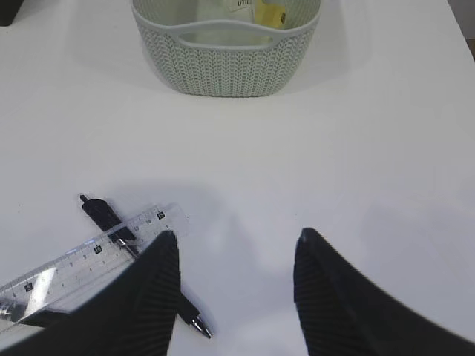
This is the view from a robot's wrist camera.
The approach-axis offset between the TCP and the basket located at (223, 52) is 7.5 inches.
Laterally, the basket lies away from the gripper tips by 0.2 inches left.
Centering the tool tip on the ruler calls for a sideways translation of 4.2 inches left.
In the gripper's forward direction, the gap from the tips to the ruler measures 4.4 inches.
